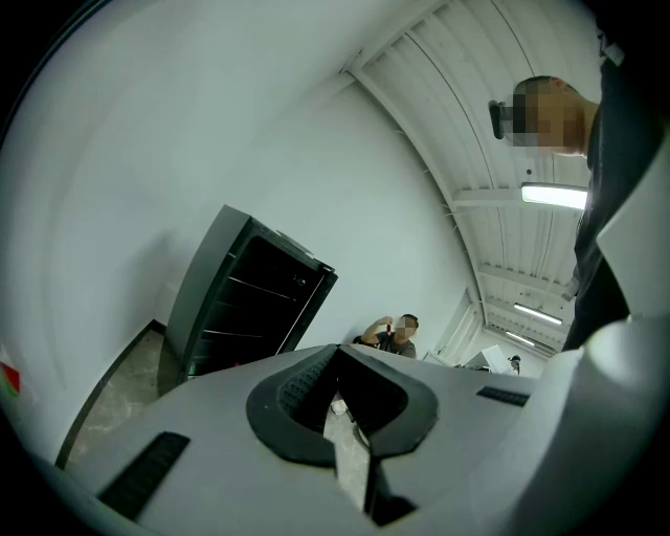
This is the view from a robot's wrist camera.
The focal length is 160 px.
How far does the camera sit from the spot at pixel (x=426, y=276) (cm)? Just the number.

207.9

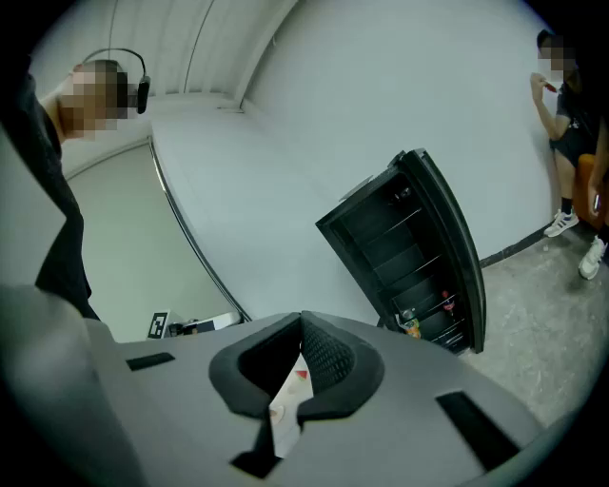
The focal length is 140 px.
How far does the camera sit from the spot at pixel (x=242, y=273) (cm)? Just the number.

72.2

